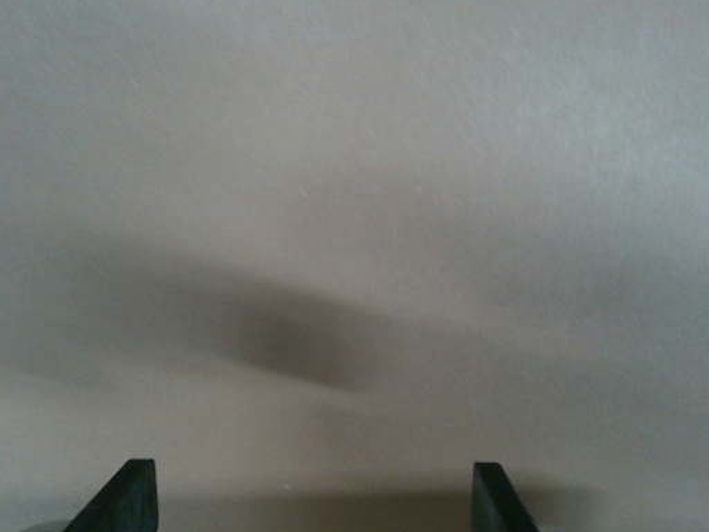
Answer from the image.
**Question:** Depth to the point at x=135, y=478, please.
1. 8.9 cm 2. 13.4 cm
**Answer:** 2

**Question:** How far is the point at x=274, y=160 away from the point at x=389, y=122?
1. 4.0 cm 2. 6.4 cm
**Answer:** 1

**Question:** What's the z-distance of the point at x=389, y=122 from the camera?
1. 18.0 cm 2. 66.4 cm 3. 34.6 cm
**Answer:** 1

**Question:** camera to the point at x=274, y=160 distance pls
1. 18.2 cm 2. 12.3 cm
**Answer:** 1

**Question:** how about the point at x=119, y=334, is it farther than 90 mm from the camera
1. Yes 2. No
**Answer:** 1

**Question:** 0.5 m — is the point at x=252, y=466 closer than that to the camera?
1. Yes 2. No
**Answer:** 1

